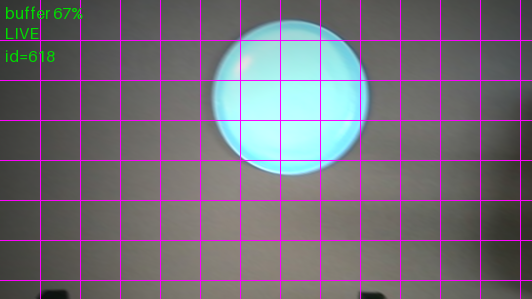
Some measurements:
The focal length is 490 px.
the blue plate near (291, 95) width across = 188 millimeters
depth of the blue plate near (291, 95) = 606 millimeters
